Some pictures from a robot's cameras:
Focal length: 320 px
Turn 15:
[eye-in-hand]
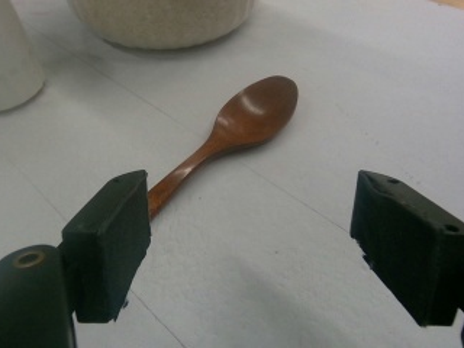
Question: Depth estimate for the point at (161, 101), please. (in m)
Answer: 0.23

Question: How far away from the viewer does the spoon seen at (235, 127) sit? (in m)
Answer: 0.19

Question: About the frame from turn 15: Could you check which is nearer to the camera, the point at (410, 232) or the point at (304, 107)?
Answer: point at (410, 232)

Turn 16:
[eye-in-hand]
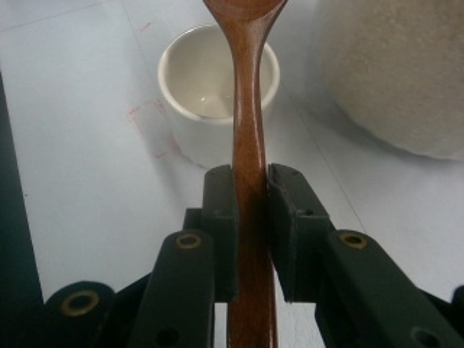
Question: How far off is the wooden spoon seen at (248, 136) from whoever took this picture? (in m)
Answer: 0.09

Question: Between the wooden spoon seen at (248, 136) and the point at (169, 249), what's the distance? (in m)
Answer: 0.04

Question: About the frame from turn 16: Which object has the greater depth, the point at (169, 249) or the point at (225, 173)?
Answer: point at (225, 173)

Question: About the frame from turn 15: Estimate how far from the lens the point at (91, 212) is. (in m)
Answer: 0.07

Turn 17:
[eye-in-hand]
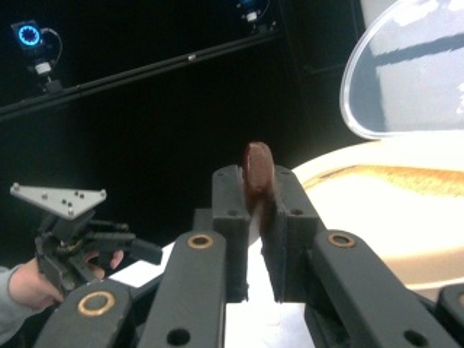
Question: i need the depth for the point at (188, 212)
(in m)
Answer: 1.36

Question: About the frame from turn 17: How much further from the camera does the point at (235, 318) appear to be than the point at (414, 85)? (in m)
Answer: 0.08

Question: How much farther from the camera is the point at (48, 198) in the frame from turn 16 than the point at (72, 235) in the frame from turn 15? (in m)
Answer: 0.14

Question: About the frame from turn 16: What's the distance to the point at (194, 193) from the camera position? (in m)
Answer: 0.21

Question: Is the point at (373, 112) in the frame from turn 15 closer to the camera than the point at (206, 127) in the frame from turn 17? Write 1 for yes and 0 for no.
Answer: 1

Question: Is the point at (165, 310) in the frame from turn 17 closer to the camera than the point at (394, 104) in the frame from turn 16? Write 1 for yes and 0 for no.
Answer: 1

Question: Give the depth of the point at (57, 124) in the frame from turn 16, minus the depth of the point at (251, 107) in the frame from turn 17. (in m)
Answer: -1.24

